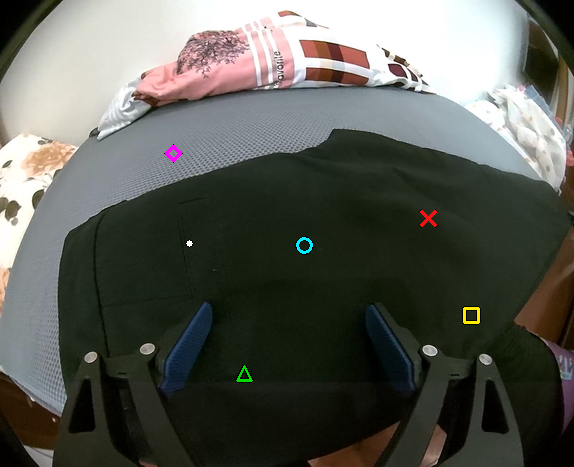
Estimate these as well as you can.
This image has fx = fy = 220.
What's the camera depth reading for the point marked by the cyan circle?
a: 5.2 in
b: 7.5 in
a

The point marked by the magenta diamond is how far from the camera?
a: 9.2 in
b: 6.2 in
a

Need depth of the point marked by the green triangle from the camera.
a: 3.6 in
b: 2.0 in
a

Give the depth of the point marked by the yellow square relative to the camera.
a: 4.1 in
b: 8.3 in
a

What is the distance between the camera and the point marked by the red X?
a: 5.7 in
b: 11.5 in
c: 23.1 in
a

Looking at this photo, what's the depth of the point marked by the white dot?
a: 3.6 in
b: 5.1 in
b

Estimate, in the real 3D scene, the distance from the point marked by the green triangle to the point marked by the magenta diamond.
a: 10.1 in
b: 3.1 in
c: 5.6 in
a

